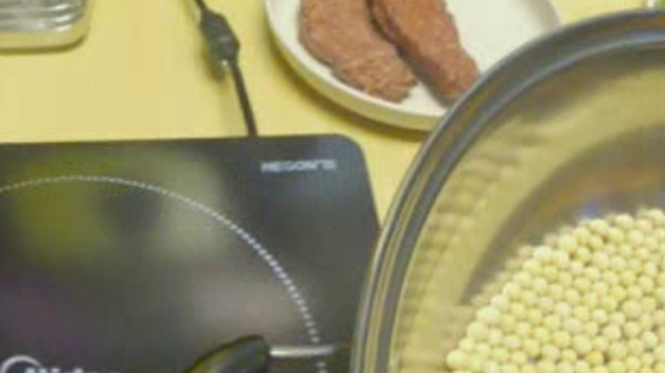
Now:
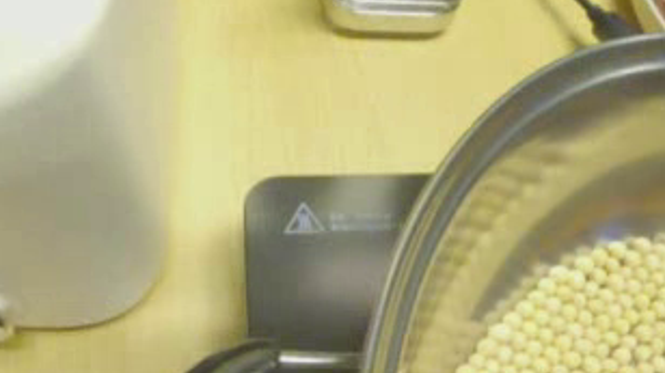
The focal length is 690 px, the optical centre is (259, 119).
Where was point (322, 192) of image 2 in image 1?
out of view
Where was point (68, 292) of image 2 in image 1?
out of view
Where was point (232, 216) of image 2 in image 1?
out of view
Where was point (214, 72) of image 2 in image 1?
out of view
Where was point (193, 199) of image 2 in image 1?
out of view
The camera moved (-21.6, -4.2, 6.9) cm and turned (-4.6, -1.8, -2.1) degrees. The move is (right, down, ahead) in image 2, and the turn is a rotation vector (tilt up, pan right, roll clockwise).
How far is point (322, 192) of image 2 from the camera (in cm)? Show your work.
Same point in image 1: out of view, so can't triangulate
Estimated depth ≈ 25.7 cm
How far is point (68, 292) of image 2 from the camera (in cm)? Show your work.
Same point in image 1: out of view, so can't triangulate
Estimated depth ≈ 22.8 cm
